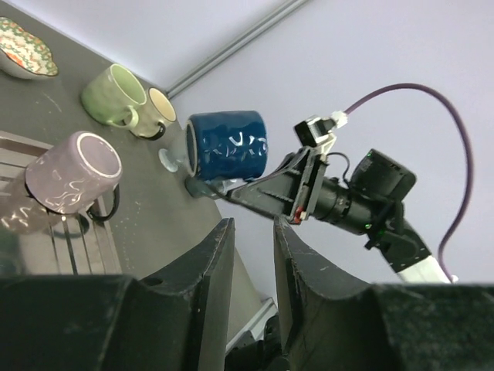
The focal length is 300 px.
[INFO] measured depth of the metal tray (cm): 37.9
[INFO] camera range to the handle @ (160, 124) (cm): 64.7
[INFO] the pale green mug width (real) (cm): 10.7
